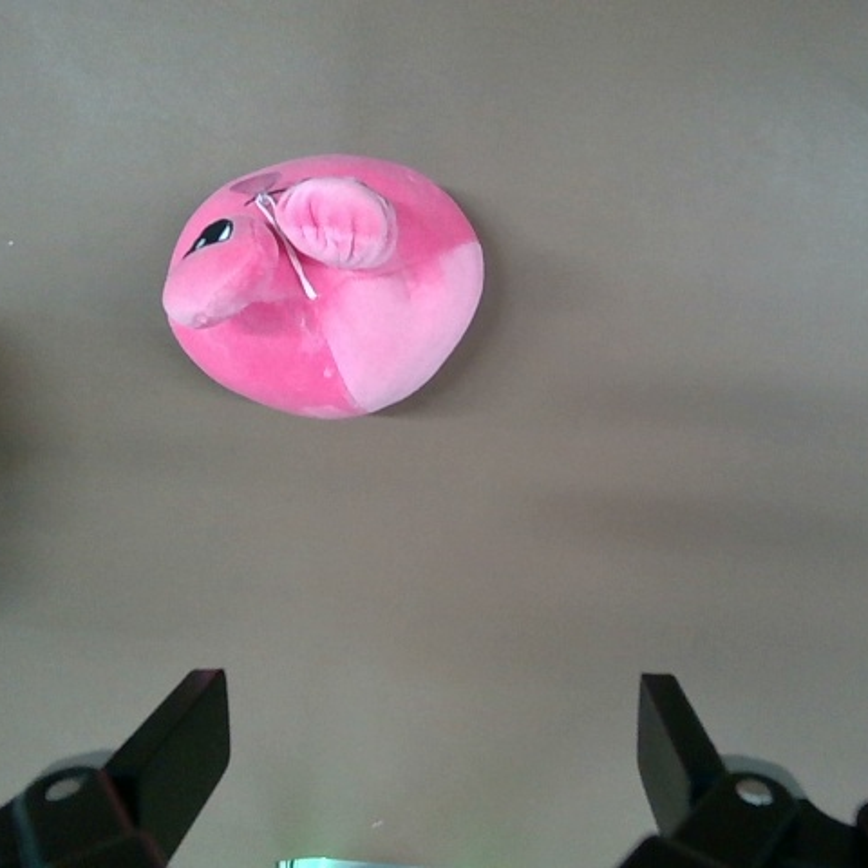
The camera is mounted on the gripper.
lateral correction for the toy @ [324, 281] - left
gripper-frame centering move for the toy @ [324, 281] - left by 6.9 cm; up by 11.5 cm
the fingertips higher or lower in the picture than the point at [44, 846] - higher
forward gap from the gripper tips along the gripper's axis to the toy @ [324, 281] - 20.1 cm
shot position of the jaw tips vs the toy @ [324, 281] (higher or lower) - lower
